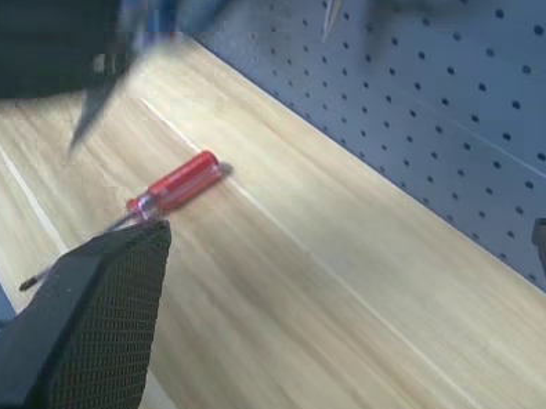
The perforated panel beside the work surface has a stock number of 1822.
- Please determine whether the spot at pixel (325, 11) is closer to the camera than the spot at pixel (278, 89). Write 1 for yes and 0 for no.
= 1
- Depth to the spot at pixel (318, 353), please. (Unit: centimetres) Just the number.
= 35.0
- Is the red-handled screwdriver near (169, 187) more in the foreground than the spot at pixel (118, 286)? Write 1 for yes and 0 for no.
= 0
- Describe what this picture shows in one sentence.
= A screwdriver with a red handle lies on a light wood-grain surface beside a grey perforated panel, with dark, partly blurred objects at the edges of the view.
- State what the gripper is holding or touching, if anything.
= Nothing that can be clearly seen.
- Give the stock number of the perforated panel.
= 1822
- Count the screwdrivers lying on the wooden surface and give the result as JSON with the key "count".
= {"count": 1}
